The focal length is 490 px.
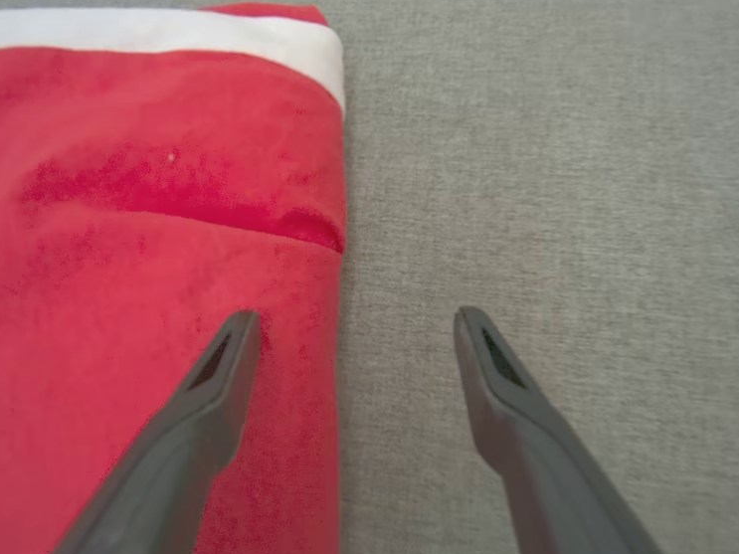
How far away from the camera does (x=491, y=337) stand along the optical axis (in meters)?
0.099

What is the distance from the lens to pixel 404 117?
0.540ft

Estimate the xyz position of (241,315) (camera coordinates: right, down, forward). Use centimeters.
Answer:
(-2.8, 0.8, 10.6)

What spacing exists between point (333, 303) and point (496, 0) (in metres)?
0.132

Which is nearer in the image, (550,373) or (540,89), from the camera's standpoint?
(550,373)

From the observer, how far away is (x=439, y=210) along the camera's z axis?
5.86 inches

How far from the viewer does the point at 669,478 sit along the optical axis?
113 millimetres

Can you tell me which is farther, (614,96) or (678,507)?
(614,96)

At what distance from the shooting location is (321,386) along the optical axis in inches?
4.56

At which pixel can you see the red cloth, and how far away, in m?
(35, 264), 0.117 m

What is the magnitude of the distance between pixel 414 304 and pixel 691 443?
78mm

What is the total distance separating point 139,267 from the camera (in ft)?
0.385

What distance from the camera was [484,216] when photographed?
145 millimetres

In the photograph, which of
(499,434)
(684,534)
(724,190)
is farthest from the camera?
(724,190)

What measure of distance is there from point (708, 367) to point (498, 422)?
0.075 meters

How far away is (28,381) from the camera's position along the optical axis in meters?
0.110

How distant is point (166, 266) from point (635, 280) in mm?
122

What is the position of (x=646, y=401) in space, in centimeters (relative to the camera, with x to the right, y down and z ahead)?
(7.0, 3.2, 12.0)
